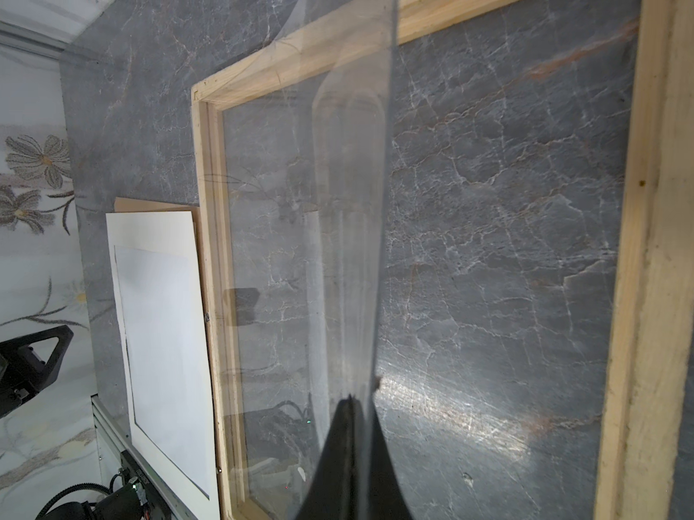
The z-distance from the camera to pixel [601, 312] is 5.2 in.
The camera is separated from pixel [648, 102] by 4.5 in.
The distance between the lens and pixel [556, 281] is 5.6 in.
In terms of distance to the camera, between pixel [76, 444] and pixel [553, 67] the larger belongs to pixel [76, 444].
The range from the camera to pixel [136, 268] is 17.9 in.
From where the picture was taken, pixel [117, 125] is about 17.4 in away.
